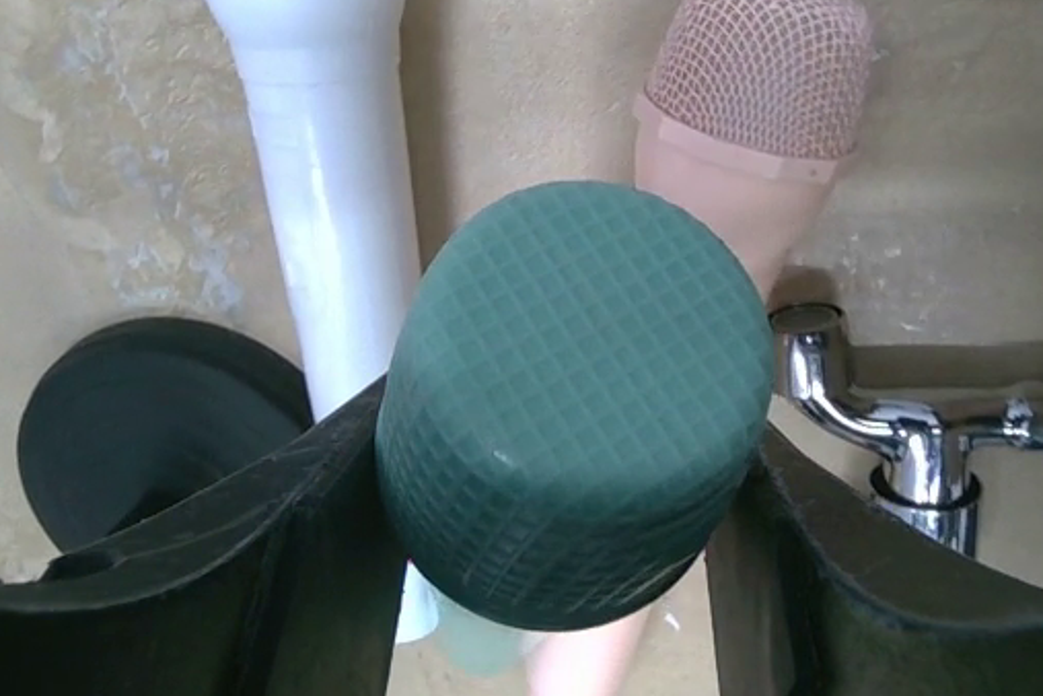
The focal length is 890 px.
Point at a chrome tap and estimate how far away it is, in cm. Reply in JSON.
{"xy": [920, 427], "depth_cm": 22.3}
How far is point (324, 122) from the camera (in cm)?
19.5
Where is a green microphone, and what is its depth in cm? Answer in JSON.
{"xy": [581, 365], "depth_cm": 9.4}
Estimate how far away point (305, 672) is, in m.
0.08
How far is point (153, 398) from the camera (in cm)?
25.3
